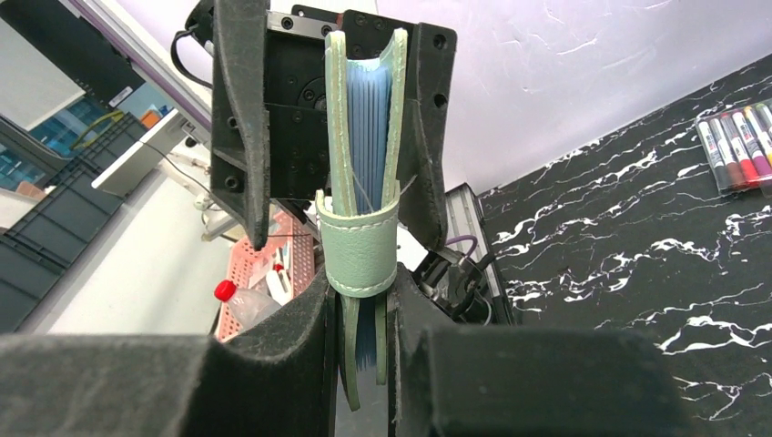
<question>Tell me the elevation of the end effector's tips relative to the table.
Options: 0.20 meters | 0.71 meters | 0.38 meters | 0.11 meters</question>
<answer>0.38 meters</answer>
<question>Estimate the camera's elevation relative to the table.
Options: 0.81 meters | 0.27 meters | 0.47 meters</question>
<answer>0.47 meters</answer>
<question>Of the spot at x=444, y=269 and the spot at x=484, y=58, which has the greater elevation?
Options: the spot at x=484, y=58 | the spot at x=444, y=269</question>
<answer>the spot at x=484, y=58</answer>
